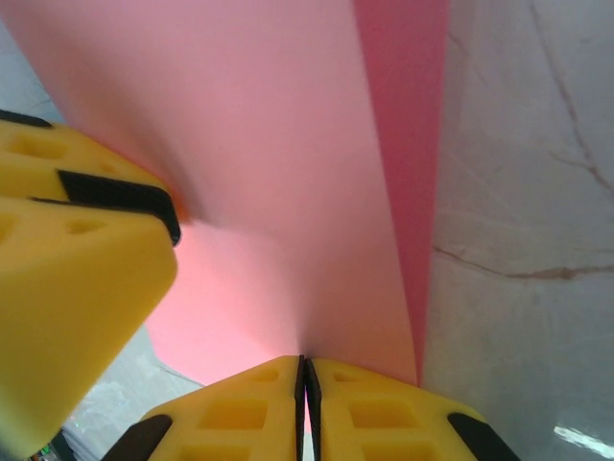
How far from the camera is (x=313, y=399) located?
80mm

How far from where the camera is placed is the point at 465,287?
0.199 ft

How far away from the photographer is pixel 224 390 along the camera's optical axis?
71 mm

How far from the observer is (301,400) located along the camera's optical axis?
0.078m

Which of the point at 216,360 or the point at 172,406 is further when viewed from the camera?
the point at 216,360

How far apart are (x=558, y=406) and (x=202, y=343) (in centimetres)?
9.2

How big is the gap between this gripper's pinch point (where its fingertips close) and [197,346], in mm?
44

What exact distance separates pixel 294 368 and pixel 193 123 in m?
0.056

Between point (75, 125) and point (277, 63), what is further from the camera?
point (75, 125)

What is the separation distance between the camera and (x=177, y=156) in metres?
0.086

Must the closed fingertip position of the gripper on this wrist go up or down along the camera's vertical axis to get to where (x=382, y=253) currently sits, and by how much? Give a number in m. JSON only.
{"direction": "up", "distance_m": 0.031}

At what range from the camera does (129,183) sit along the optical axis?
0.079 m

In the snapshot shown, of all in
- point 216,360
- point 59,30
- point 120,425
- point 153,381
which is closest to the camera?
point 59,30

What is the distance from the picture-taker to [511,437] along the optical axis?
0.068 metres

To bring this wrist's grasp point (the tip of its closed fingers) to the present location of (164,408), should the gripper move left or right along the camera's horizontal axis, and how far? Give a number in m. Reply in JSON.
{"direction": "left", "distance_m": 0.026}

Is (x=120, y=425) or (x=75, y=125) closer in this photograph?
(x=75, y=125)

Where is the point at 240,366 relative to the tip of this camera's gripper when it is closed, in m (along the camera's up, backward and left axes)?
(-0.004, -0.017, 0.020)

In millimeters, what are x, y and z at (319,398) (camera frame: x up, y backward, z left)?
(-30, -68, -3)

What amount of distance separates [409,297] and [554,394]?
0.027 meters

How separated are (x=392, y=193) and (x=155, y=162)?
0.195ft

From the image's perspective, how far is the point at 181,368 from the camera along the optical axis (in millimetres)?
133

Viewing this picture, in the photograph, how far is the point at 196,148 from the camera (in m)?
0.081

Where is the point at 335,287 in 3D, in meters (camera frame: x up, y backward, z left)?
(-0.011, -0.076, -0.007)

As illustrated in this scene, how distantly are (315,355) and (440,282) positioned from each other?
0.128 ft

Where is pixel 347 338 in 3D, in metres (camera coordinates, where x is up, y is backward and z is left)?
(-0.023, -0.081, -0.010)

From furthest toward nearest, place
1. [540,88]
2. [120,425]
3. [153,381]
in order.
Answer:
[120,425]
[153,381]
[540,88]

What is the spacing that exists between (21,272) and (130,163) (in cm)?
4.4
